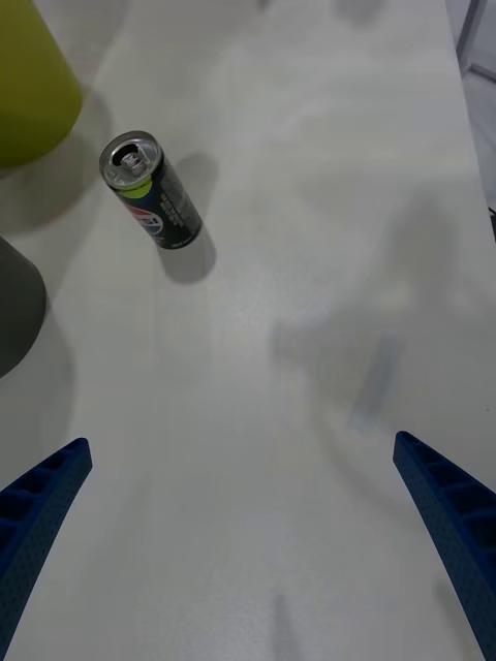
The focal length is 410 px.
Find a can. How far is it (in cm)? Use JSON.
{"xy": [151, 189], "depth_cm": 31.8}
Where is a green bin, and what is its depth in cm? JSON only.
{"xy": [30, 84], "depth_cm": 41.4}
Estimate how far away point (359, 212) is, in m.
0.372
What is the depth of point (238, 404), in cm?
34.4
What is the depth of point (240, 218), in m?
0.396
